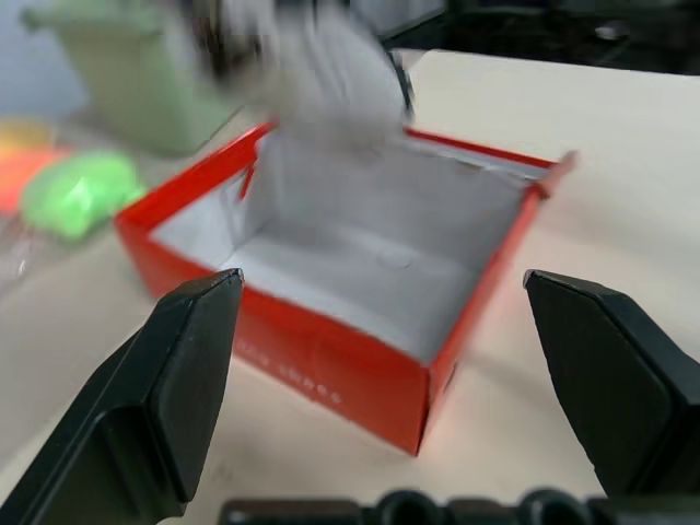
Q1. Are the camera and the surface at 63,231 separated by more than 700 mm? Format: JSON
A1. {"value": false}

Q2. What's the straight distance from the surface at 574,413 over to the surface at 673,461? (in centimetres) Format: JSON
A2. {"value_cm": 2.1}

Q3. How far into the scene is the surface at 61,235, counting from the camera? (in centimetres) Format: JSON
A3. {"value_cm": 34.6}

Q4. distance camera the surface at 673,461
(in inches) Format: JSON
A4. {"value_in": 2.4}

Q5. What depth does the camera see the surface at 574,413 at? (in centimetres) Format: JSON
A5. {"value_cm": 8.2}

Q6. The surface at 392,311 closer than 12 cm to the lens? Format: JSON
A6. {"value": false}

